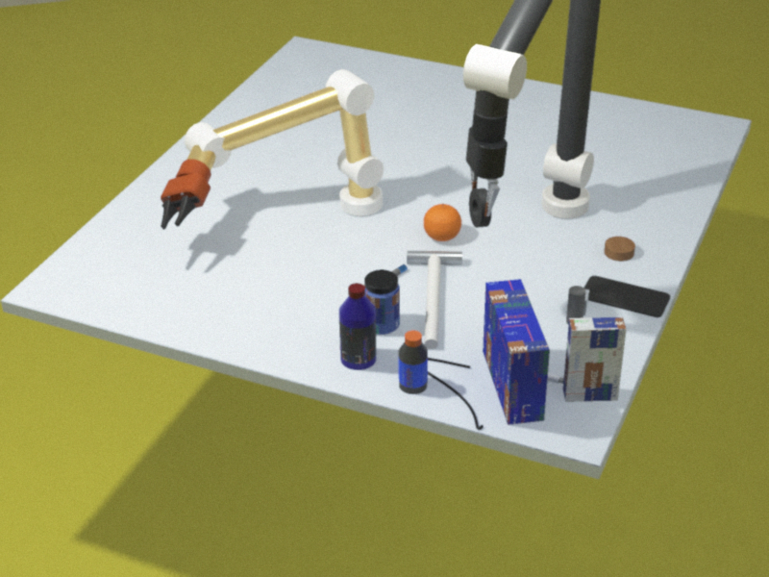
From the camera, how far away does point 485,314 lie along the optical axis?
2.377 meters

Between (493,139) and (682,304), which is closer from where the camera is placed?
(493,139)

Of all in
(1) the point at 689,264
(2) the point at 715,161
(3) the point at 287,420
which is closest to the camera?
(1) the point at 689,264

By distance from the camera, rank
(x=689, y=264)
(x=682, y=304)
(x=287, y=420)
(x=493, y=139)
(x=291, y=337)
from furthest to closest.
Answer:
(x=682, y=304) > (x=287, y=420) > (x=689, y=264) > (x=291, y=337) > (x=493, y=139)

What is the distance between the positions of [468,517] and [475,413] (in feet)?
2.778

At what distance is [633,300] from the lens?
8.370 feet

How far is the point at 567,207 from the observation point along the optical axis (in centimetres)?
277.7

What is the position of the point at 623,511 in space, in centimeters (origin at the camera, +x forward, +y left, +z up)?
(309.6, -55.2, -51.4)

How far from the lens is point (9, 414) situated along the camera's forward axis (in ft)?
11.123

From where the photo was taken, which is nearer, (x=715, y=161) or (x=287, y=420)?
(x=715, y=161)

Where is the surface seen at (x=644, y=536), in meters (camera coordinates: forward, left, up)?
(3.033, -0.588, -0.560)

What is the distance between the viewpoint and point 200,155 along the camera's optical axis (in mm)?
2660

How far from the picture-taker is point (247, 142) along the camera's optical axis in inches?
106.11

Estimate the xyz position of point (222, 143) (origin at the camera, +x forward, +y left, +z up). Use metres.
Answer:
(2.686, 0.324, 0.290)

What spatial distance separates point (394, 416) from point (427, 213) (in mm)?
543

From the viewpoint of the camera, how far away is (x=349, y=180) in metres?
2.798

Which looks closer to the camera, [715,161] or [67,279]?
[67,279]

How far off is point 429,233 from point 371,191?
0.592 feet

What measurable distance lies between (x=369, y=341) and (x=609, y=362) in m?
0.422

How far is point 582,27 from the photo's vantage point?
101.55 inches

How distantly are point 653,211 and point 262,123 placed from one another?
0.837 metres

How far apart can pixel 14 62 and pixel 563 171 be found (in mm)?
2912

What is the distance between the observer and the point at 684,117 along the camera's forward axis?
10.317ft
